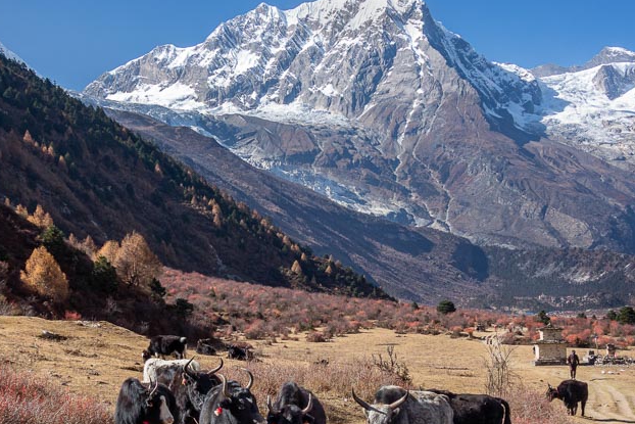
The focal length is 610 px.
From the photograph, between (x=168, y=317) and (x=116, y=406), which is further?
(x=168, y=317)

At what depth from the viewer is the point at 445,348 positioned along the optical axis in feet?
145

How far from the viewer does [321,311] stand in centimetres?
6226

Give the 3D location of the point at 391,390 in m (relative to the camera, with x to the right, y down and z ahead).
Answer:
(1.19, 2.89, 9.69)

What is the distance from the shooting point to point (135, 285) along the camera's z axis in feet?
149

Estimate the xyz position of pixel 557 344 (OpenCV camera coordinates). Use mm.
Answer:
(16920, 9391, 42350)

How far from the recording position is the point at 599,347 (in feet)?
166

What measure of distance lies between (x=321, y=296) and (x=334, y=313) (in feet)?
50.6

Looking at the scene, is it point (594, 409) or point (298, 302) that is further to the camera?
point (298, 302)

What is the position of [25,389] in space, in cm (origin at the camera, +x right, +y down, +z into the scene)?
(-516, 314, 1059)

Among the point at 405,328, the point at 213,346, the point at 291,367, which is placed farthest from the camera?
the point at 405,328

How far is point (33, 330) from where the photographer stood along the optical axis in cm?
2116

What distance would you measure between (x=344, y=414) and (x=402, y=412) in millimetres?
5848

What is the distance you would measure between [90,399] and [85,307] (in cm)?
2675

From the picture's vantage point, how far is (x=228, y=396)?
28.1ft

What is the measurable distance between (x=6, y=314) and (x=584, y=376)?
31.1 metres

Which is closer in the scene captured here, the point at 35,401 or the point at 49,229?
the point at 35,401

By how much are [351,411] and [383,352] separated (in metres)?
24.1

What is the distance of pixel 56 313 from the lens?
3208 cm

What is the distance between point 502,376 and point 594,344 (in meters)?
35.6

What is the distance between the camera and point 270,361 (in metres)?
27.5

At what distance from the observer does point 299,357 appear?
1373 inches

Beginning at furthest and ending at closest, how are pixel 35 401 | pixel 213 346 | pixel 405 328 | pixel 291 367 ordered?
pixel 405 328 > pixel 213 346 > pixel 291 367 > pixel 35 401
